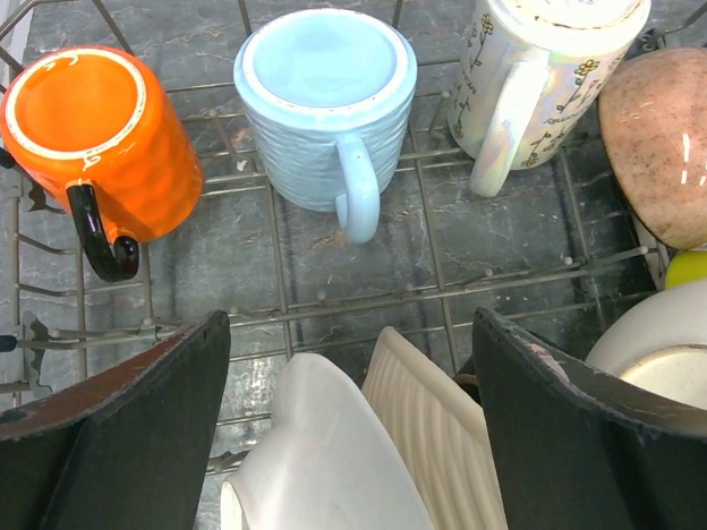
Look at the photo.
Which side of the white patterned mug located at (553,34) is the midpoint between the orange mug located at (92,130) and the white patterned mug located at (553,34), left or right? Left
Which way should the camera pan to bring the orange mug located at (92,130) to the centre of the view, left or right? Left
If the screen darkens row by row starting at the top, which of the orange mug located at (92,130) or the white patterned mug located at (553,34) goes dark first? The white patterned mug
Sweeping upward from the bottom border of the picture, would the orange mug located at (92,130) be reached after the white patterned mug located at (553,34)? No
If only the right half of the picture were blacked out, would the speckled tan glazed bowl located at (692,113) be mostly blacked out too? Yes
